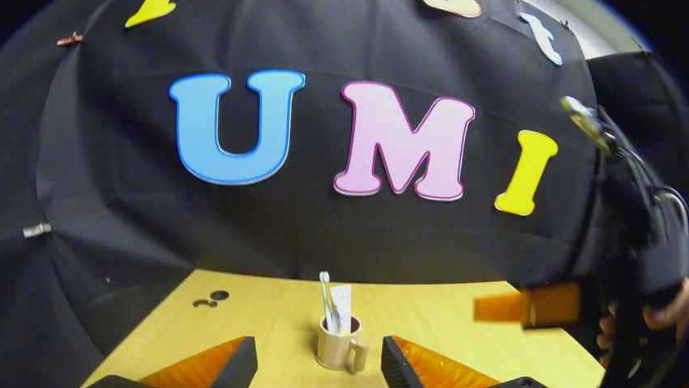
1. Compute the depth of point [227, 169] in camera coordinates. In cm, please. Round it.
57 cm
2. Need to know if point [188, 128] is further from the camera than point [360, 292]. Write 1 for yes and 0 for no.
0
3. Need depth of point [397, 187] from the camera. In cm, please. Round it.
66 cm
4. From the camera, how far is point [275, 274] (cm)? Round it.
72 cm
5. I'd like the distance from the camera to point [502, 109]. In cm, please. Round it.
63 cm
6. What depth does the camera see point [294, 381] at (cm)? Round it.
34 cm
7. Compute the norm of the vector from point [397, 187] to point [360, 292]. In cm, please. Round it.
35 cm
